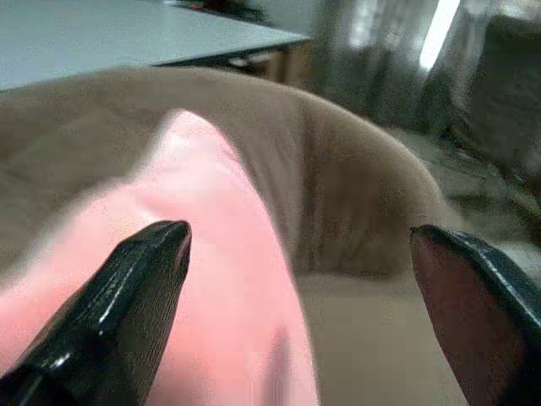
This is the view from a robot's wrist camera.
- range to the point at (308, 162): 58.3 cm
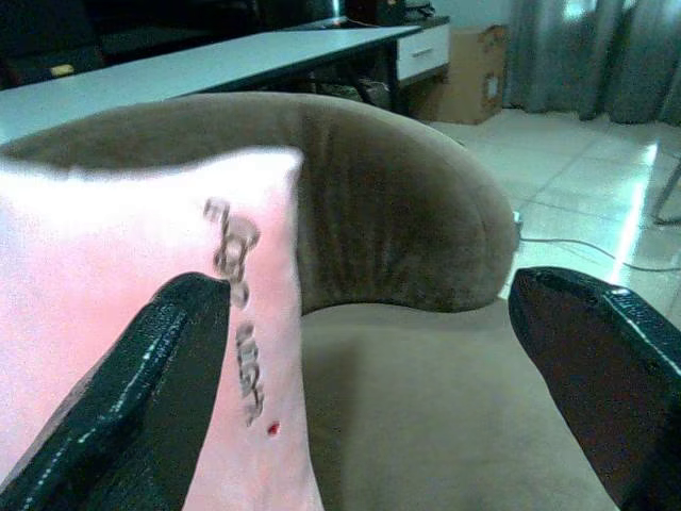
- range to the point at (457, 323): 63.3 cm
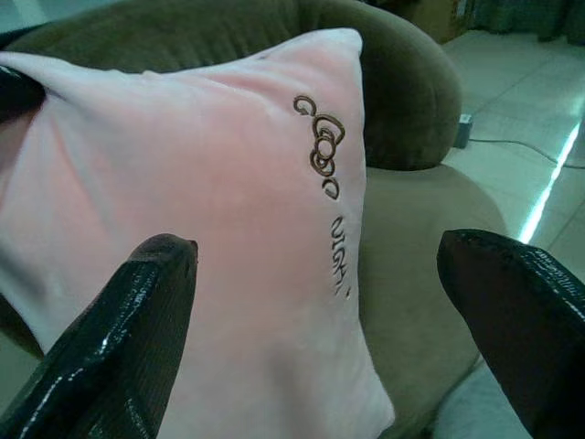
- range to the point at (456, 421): 42.1 cm
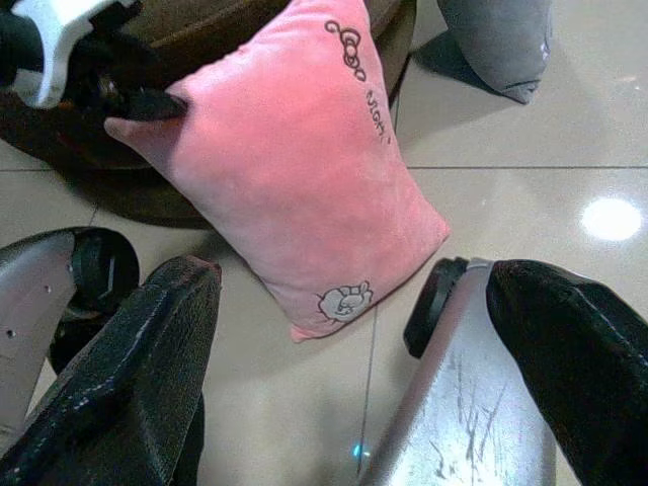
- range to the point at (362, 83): 39.1 cm
